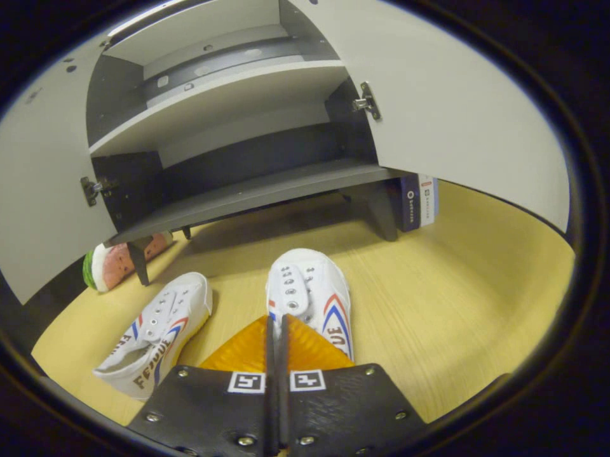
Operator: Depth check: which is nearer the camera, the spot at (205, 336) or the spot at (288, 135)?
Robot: The spot at (205, 336) is nearer.
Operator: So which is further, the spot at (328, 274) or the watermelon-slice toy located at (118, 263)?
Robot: Farther: the watermelon-slice toy located at (118, 263)
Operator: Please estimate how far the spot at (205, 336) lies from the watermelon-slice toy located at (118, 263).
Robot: 32.3 cm
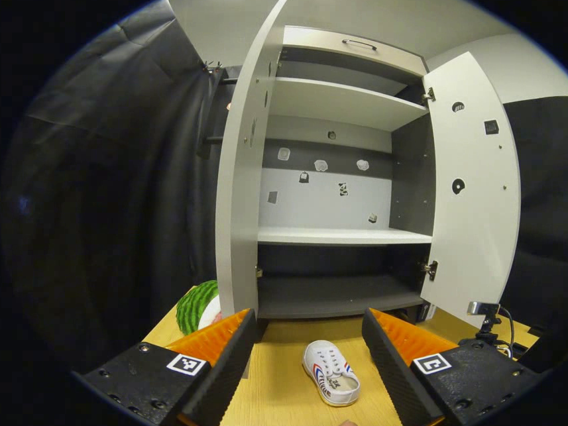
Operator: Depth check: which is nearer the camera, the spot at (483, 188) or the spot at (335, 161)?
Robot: The spot at (483, 188) is nearer.
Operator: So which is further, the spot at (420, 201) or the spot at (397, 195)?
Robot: Farther: the spot at (397, 195)
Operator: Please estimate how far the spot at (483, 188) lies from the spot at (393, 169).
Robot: 41.7 cm
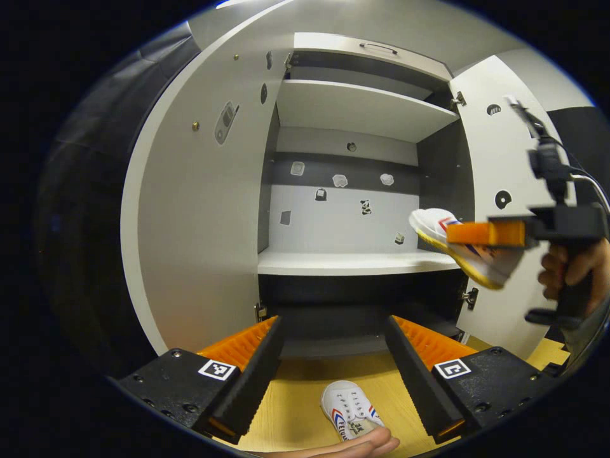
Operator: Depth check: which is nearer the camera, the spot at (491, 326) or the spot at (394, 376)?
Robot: The spot at (491, 326) is nearer.
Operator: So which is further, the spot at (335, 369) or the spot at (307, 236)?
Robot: Farther: the spot at (307, 236)
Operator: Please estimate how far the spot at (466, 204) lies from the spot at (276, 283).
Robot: 54.2 cm
